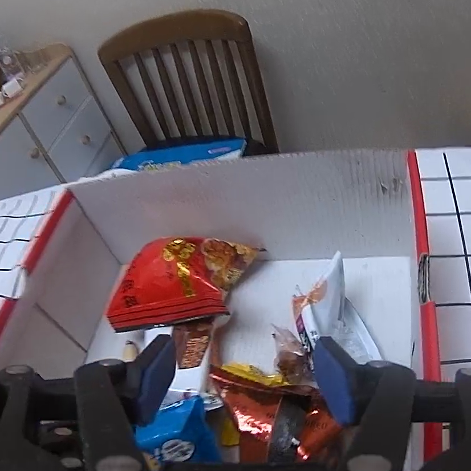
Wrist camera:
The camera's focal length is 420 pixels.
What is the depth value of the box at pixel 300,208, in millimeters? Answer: From the viewpoint of this photo, the box at pixel 300,208 is 304 millimeters away.
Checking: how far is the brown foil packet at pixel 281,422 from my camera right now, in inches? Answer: Relative to the camera, the brown foil packet at pixel 281,422 sits at a depth of 7.8 inches.
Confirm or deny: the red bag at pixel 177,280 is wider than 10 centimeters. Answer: No.
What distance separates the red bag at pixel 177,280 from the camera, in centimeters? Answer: Seen from the camera, the red bag at pixel 177,280 lies at a depth of 28.5 centimeters.
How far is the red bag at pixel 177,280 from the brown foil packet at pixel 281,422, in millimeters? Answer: Taking depth into account, the red bag at pixel 177,280 and the brown foil packet at pixel 281,422 are 126 millimeters apart.
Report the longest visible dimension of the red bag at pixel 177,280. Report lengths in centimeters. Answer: Measured end to end, the red bag at pixel 177,280 is approximately 9.9 centimeters.
